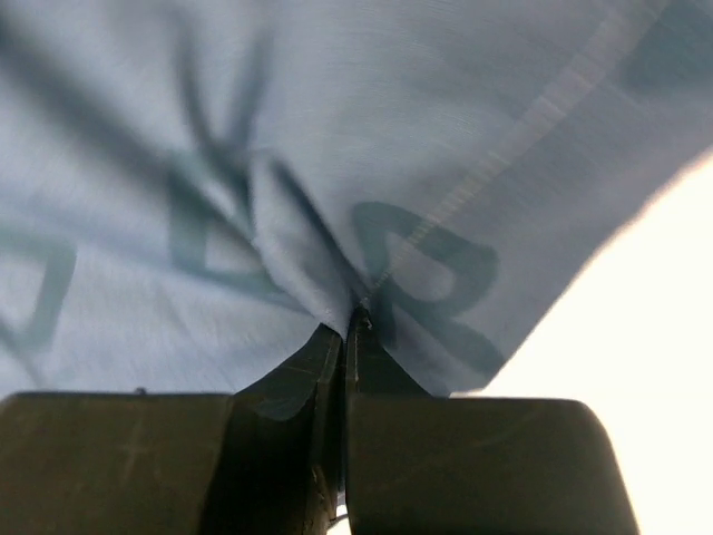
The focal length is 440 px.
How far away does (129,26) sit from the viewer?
12.6cm

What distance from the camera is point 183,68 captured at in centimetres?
12.9

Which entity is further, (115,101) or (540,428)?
(115,101)

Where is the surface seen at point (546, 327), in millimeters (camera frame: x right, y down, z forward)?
(65, 21, 151)

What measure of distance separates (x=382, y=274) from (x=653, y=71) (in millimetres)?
95

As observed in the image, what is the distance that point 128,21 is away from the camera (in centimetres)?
12.6

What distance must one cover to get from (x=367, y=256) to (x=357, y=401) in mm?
105

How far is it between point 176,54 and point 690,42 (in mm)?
141

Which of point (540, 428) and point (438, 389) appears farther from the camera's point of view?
point (438, 389)

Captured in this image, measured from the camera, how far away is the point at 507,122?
125 millimetres

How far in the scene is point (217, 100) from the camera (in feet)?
0.431

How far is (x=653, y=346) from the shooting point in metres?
0.156

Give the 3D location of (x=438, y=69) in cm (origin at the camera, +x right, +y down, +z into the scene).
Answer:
(2.1, -5.5, 12.1)

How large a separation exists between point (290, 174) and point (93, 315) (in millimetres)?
91

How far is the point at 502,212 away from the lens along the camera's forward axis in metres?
0.131

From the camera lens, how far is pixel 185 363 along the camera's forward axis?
157 mm

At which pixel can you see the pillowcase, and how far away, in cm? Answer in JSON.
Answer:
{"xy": [334, 167], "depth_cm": 12.9}
